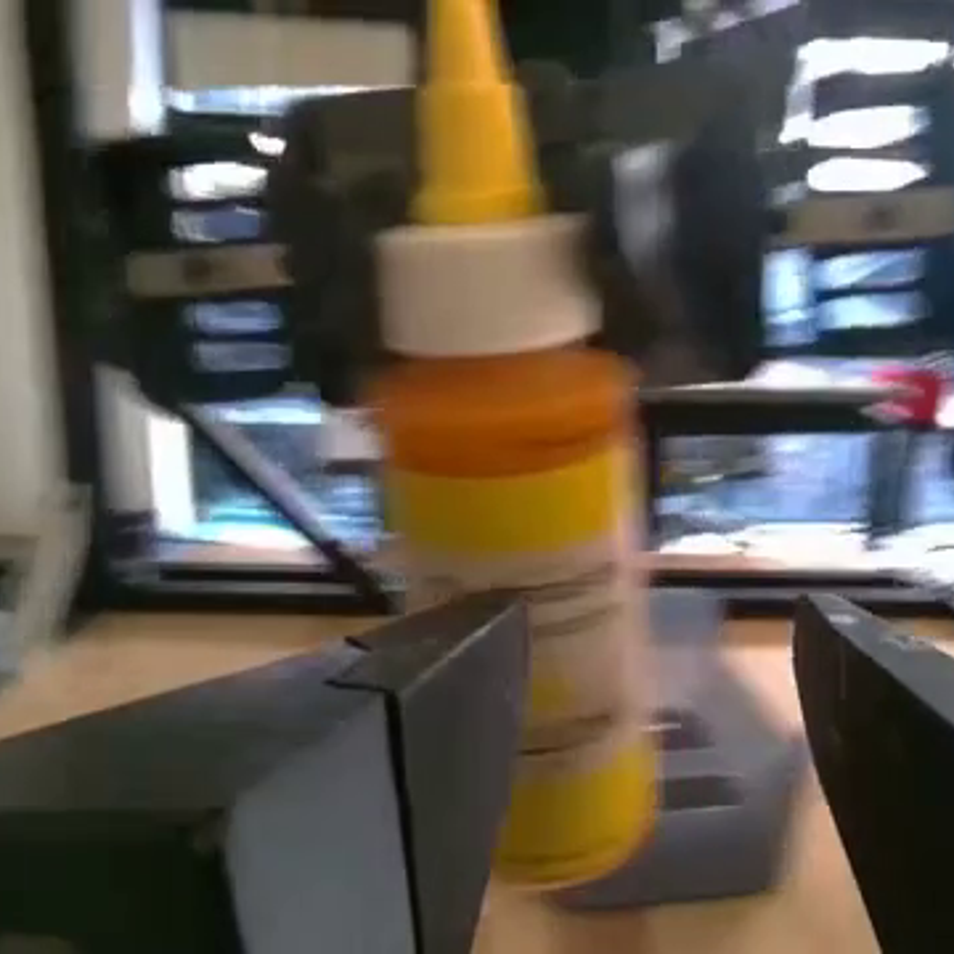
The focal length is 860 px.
lateral/vertical alignment correction for the yellow bottle @ (502, 401)
Give it in cm. Answer: 2.1 cm left and 2.8 cm up to line up with the yellow bottle @ (502, 401).
how much left or right till im lined up with the white cap @ (483, 282)
Give it in cm. Answer: Roughly 2.3 cm left for the white cap @ (483, 282).
How much approach distance remains between the fingertips and the white cap @ (483, 282), in cm? Answer: 0.7 cm along the approach axis.
quick one: wrist camera frame, up or down for the fingers to point at the white cap @ (483, 282) Answer: That's a move up.
How far is the yellow bottle @ (502, 401) from where the picture was taken, in cm? Answer: The yellow bottle @ (502, 401) sits about 10.4 cm away.
